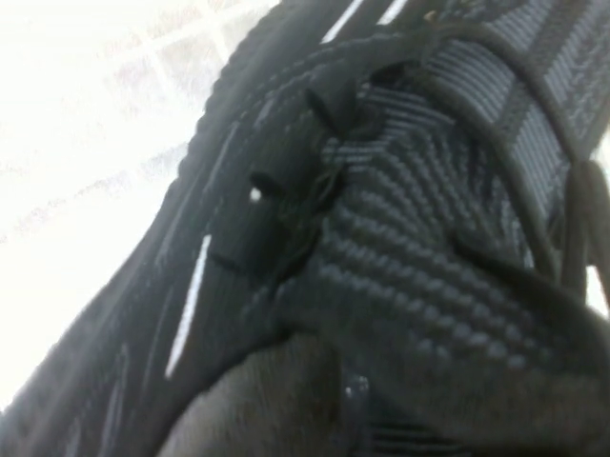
Tell me the distance from the camera to the surface at <74, 46>.
(1) 21.4 centimetres
(2) 34.6 centimetres
(2) 34.6 centimetres
Checking: how far is the surface at <90, 255> from the surface at <30, 109>?
(1) 25.2 centimetres
(2) 9.4 centimetres
(3) 5.7 centimetres
(4) 15.4 centimetres
(2) 9.4 centimetres
What distance is the surface at <35, 224> from the camera at?
(1) 21.2 centimetres
(2) 13.1 centimetres
(3) 55.7 centimetres
(4) 34.4 centimetres
(4) 34.4 centimetres
I want to know how far the surface at <70, 210> is from the camera.
(1) 66.6 centimetres
(2) 17.9 centimetres
(3) 34.5 centimetres
(3) 34.5 centimetres
